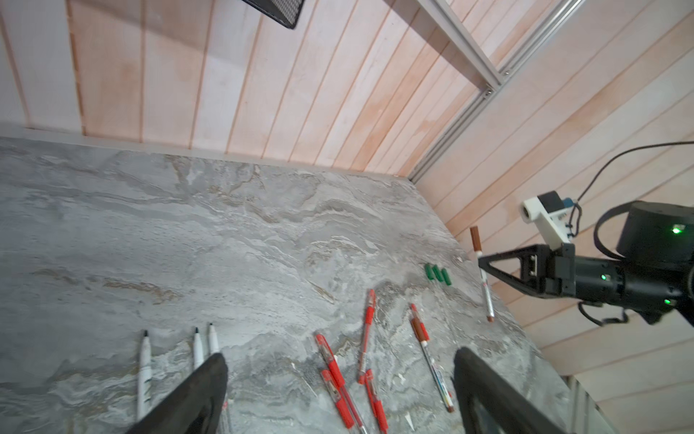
Camera distance of the point at (538, 339)?
Answer:
0.707 m
I'd like the distance from the camera to the point at (510, 373).
Answer:
0.516 m
depth of the point at (107, 392)
Answer:
0.207 m
Which of these two is further from the camera: the point at (491, 337), the point at (197, 143)?
Answer:
the point at (491, 337)
